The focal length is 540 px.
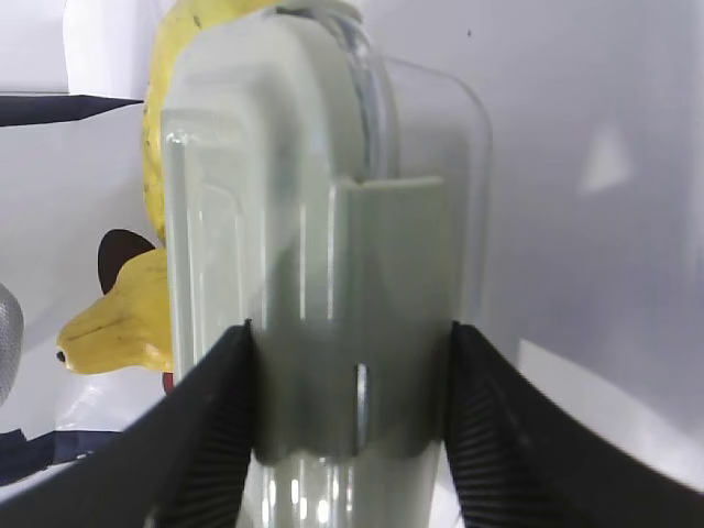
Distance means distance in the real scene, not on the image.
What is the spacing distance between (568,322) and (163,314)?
205 millimetres

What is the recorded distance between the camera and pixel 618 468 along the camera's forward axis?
6.7 centimetres

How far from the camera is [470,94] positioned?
136 mm

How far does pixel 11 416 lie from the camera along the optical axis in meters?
0.324

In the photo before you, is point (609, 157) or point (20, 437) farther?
point (20, 437)

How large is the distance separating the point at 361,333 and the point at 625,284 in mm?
54

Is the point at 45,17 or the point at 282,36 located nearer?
the point at 282,36

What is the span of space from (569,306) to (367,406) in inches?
2.02

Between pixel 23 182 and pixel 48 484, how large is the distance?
0.307 metres

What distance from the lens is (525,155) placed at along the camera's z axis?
124mm

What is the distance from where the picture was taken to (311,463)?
10.5 cm

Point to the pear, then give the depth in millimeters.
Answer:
(111, 320), 266 millimeters

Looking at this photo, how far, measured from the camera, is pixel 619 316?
4.33 inches

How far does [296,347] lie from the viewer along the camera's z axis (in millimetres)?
102

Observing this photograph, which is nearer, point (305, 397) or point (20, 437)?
point (305, 397)

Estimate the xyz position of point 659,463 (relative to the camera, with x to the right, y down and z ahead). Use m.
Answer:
(0.060, 0.043, 0.108)

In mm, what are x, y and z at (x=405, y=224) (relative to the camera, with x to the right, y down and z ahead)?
(9, -3, 97)

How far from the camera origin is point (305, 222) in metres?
0.098
